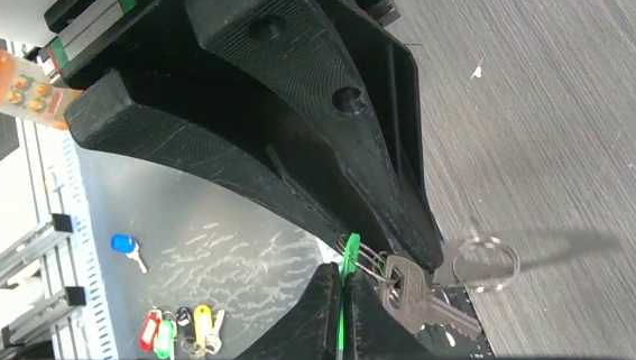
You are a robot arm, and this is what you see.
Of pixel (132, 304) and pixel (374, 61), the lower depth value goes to pixel (374, 61).
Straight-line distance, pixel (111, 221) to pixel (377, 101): six hundred twenty-nine millimetres.
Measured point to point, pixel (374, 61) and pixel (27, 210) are eight hundred sixteen millimetres apart.
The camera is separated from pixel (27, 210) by eight hundred eight millimetres.
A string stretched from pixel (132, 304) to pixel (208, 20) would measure six hundred twenty-five millimetres.
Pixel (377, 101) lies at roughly one hundred sixty millimetres from the camera.
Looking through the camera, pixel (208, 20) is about one hundred one millimetres away.
